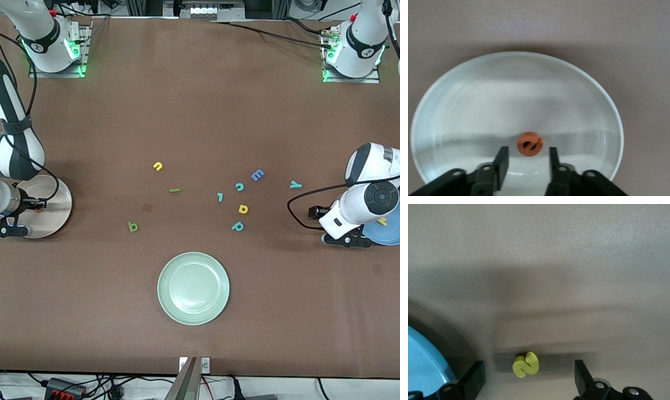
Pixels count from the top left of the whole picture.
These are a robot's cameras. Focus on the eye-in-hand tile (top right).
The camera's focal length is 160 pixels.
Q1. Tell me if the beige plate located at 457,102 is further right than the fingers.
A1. no

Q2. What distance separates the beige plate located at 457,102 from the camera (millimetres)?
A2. It's about 145 mm away.

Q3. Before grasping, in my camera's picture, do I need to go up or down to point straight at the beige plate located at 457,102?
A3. Up, in the image.

